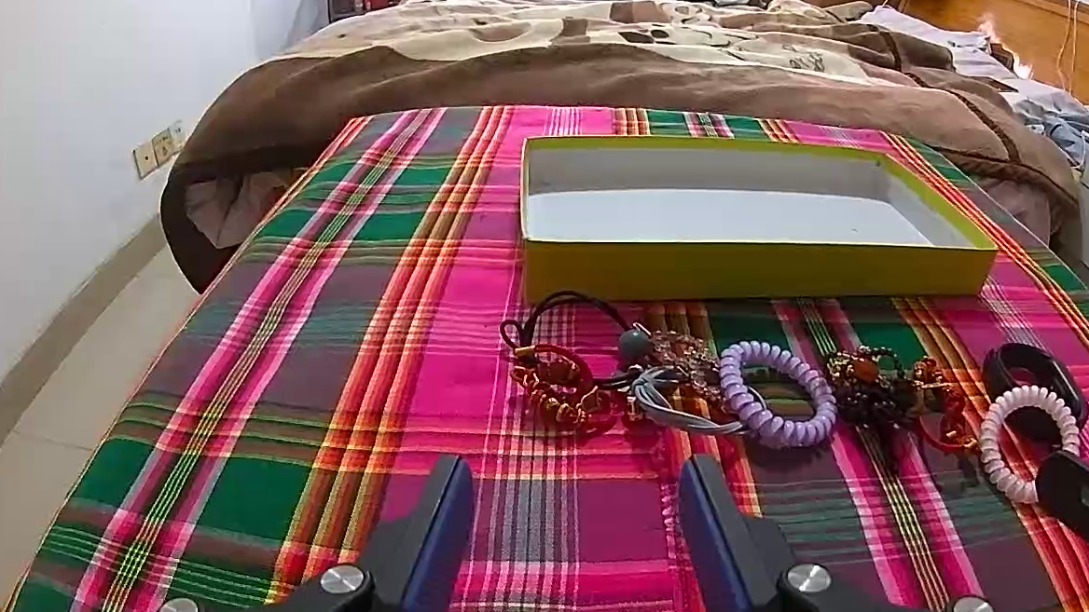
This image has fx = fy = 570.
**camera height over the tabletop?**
It's 6.3 inches up.

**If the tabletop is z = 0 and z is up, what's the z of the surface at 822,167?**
Its height is 0.7 inches.

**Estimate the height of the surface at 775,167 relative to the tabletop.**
It's 0.6 inches up.

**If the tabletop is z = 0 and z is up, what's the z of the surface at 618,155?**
Its height is 0.8 inches.

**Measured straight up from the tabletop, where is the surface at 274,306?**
Its height is 0.0 inches.

